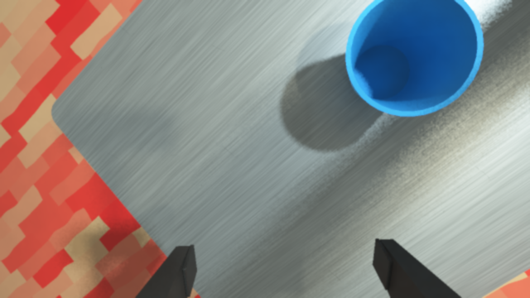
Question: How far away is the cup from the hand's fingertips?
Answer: about 7.4 in

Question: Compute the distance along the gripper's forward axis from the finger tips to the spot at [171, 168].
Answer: about 6.1 in

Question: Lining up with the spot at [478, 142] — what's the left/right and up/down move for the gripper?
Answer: 6.8 in right, then 1.0 in up

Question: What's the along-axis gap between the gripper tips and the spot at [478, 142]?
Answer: about 4.2 in

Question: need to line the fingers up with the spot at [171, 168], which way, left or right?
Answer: left

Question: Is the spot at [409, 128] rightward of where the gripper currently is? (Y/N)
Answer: Y

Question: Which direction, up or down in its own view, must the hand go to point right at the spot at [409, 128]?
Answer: up

